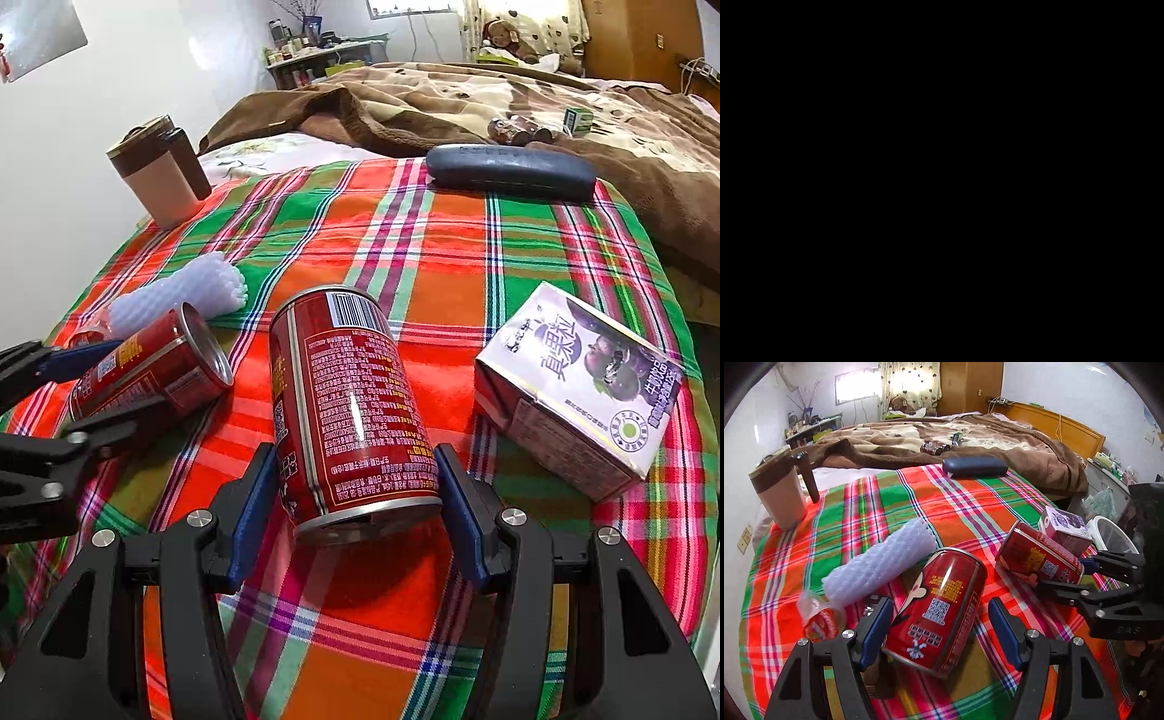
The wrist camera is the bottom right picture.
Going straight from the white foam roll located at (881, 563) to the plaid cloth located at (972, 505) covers sixteen centimetres.
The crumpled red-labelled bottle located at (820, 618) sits eleven centimetres from the camera.
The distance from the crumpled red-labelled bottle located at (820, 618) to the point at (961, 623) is twelve centimetres.
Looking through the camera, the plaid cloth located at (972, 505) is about twenty-four centimetres away.
